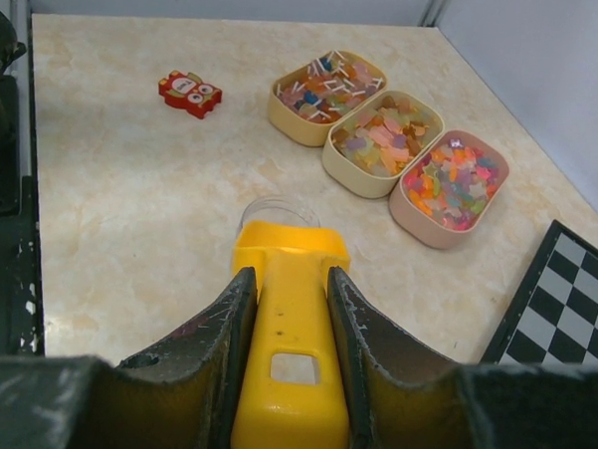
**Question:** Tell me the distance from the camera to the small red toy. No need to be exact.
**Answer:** About 54 cm.

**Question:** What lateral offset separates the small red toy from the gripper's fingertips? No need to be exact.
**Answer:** Left: 14 cm.

